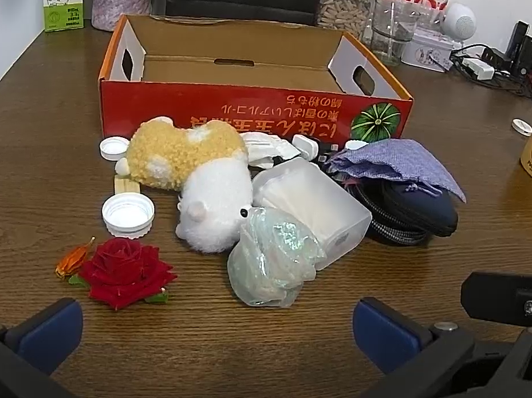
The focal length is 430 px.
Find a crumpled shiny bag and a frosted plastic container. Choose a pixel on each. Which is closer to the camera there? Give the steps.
Crumpled shiny bag: at (271, 263), depth ≈ 26.6 cm
Frosted plastic container: at (314, 203), depth ≈ 33.0 cm
Comparison: 26.6 < 33.0
Answer: crumpled shiny bag
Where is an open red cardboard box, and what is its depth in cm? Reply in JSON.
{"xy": [257, 106], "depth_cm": 41.3}
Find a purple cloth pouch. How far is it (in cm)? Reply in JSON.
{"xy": [394, 166], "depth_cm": 32.4}
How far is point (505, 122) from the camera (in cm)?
60.6
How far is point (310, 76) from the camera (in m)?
0.613
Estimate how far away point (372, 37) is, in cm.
70.7
